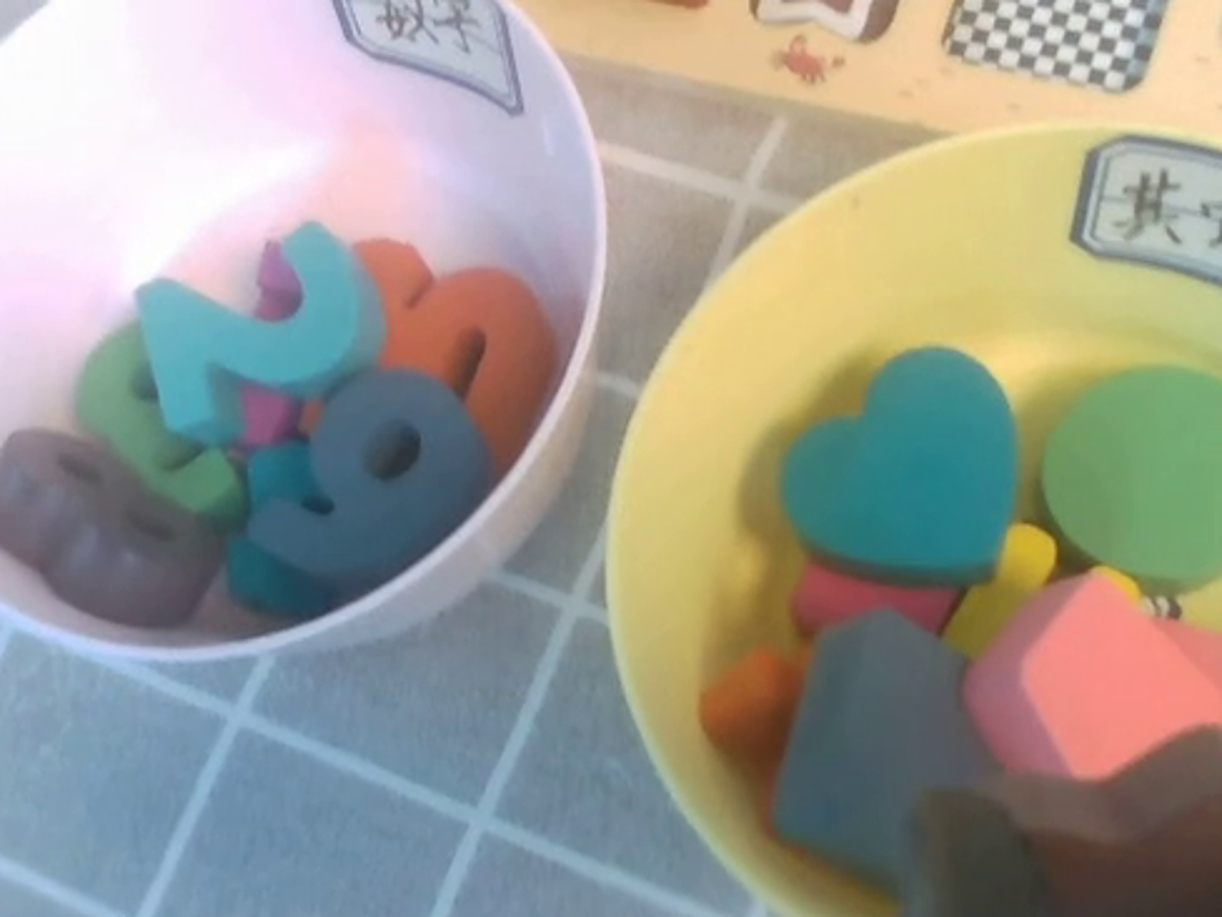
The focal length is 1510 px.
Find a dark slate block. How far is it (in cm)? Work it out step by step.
Position in the image: (860, 737)
Endpoints: (830, 857), (938, 640)
Apparent size = √((938 − 830)² + (857 − 640)²) = 242 px
Real size ≈ 3.4 cm
Depth = focal length × real size / apparent size = 1510 × 3.4 / 242 = 21.2 cm
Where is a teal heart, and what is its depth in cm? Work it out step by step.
Position in the image: (910, 462)
Endpoints: (785, 467), (1015, 467)
Apparent size = 1015 − 785 = 230 px
Real size ≈ 3.3 cm
Depth = focal length × real size / apparent size = 1510 × 3.3 / 230 = 21.7 cm
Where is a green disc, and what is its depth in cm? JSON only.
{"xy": [1160, 474], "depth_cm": 22.7}
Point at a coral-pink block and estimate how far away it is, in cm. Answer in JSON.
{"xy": [1085, 690], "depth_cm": 20.1}
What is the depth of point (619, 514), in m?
0.21
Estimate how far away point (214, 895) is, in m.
0.26
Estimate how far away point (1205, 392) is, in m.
0.23
